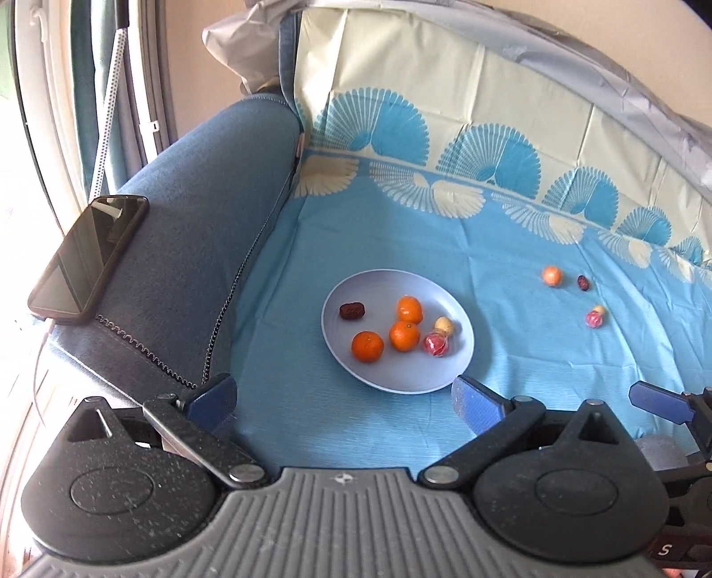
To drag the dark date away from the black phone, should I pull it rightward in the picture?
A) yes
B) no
A
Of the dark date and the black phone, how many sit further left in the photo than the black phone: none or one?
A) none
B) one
A
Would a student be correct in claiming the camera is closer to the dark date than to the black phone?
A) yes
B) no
B
